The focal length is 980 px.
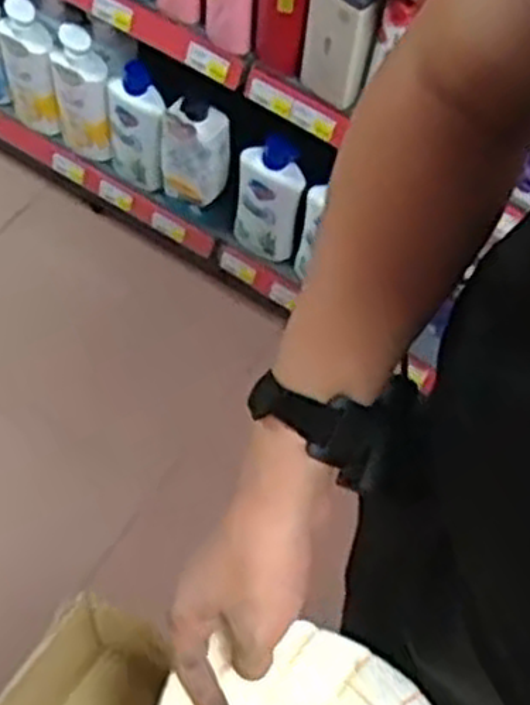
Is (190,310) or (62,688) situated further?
(190,310)

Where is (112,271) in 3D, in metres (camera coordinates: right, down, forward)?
(-0.257, -0.138, 1.641)

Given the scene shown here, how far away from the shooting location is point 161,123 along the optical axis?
1.381 meters

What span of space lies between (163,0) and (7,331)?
650 millimetres

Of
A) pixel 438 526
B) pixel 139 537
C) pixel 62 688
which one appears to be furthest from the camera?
pixel 139 537

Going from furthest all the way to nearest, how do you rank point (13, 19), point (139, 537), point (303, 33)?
point (139, 537) > point (13, 19) > point (303, 33)

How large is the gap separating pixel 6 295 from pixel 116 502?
14.91 inches

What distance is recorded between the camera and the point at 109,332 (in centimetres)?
162.1

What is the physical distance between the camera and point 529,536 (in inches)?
17.57

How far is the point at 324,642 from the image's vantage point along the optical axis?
1.920 feet

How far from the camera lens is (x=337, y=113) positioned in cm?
117.0

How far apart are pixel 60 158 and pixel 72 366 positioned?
13.37 inches

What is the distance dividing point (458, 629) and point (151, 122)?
3.398 feet

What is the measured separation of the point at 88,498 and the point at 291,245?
1.700ft

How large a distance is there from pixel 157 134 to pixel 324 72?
1.152 ft

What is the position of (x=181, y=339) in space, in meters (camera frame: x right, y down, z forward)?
(-0.139, -0.024, 1.631)

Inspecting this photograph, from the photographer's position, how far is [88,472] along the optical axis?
1587 mm

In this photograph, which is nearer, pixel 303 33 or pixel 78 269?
pixel 303 33

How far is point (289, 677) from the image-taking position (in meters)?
0.587

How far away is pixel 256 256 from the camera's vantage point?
1.494m

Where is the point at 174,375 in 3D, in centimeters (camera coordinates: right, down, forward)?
(-14.9, 3.4, 162.4)

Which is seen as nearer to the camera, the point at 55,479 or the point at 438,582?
the point at 438,582

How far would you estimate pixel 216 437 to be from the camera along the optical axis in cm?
161.7
